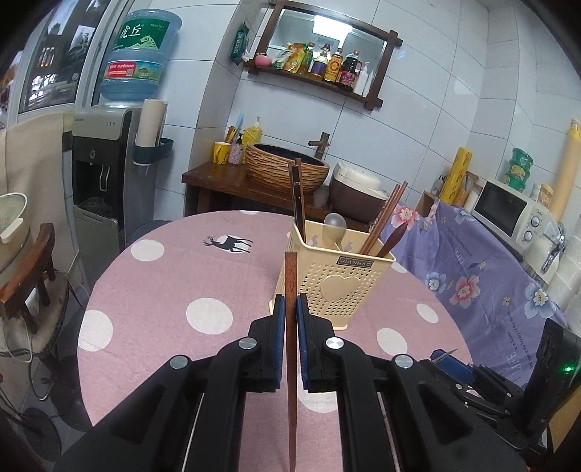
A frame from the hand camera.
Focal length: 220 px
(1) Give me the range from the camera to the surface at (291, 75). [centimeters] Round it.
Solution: About 90 centimeters.
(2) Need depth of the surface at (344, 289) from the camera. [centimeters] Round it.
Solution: About 29 centimeters.
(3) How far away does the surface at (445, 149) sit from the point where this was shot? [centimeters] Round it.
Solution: Close to 109 centimeters.
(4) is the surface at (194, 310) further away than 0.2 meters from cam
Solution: Yes.
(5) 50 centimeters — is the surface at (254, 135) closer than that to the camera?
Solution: No.
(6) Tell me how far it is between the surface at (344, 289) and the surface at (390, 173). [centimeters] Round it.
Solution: Close to 116 centimeters.
